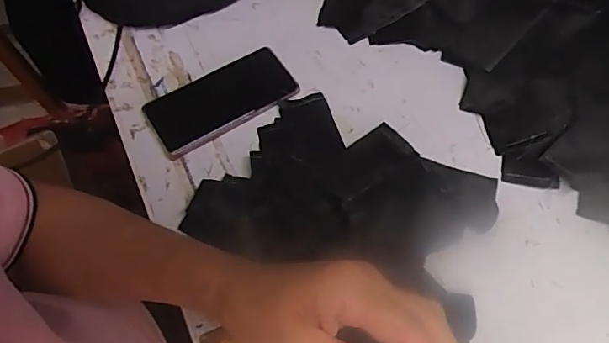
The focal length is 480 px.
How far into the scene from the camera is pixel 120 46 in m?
0.581

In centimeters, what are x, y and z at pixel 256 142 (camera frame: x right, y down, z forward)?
(-5.2, -3.1, 51.8)

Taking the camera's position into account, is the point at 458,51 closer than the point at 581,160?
No

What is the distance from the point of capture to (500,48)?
535 millimetres

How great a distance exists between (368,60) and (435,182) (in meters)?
0.180

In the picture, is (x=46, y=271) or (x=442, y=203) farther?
(x=442, y=203)

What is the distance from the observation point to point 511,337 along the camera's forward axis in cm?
43.0

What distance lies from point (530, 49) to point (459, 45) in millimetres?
74

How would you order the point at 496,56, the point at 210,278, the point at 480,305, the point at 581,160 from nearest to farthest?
the point at 210,278 → the point at 480,305 → the point at 581,160 → the point at 496,56

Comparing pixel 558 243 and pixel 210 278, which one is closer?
pixel 210 278

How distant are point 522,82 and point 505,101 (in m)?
0.027

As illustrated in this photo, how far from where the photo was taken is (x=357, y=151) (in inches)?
19.48

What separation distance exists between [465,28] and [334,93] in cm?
16.8

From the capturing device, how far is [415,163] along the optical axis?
486 millimetres

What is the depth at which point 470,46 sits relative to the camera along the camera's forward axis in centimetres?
54.6

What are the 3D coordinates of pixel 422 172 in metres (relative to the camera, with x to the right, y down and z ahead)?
(0.118, 0.001, 0.480)

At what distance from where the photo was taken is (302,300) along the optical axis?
0.736 ft

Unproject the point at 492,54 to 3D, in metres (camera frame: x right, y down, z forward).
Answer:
(0.209, -0.130, 0.535)

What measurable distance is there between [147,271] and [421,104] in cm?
37.1

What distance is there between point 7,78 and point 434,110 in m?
1.581

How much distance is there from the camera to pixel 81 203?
33.9 centimetres

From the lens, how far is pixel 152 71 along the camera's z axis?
56.6cm

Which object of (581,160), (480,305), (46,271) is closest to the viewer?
(46,271)
